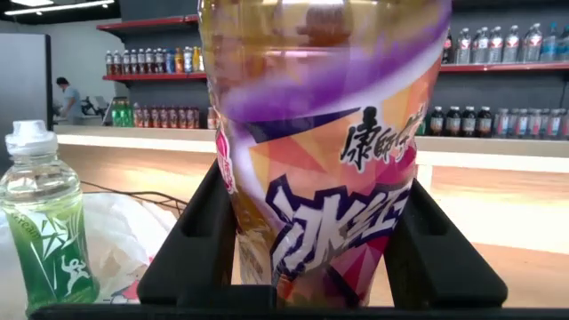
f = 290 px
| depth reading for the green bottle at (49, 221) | 0.305m. |
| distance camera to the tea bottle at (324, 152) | 0.069m. |
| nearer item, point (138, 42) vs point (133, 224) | Point (133, 224). |
